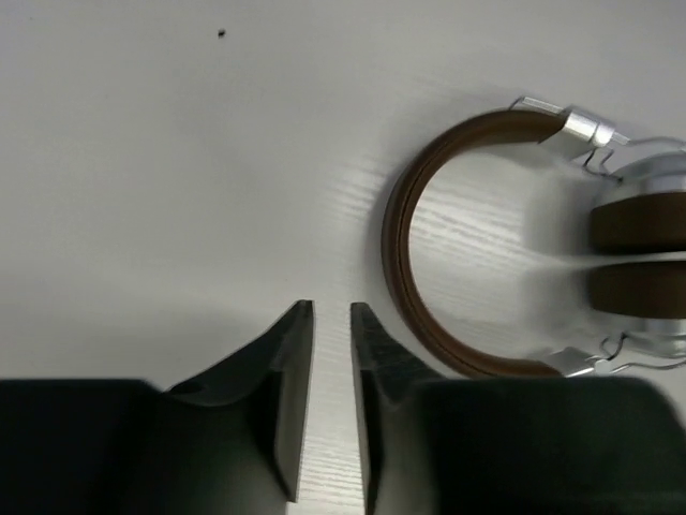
- camera distance: the point at <581, 466> less than the point at <487, 205>? Answer in JSON.
- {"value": true}
- Say the depth of the point at <208, 42>. Use cm. Answer in JSON.
- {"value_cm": 22.2}
- Looking at this photo, what's the depth of the point at <69, 172>? Use cm. Answer in JSON.
- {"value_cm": 21.2}
- Guess how far the point at <197, 341> is from the lens. Use cm. Answer in JSON.
- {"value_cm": 22.1}
- Tell me how far into the scene the point at <371, 52> sits, measured from the camera. Use cm. Answer in JSON.
- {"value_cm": 23.5}
- From where this photo was taken, how far away is the point at <271, 185>? Use cm. Answer in JSON.
- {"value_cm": 22.7}
- If you stretched a string from the point at <581, 466> straight to the point at <69, 172>, how long would it be? Use cm. Answer in JSON.
- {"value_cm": 24.9}
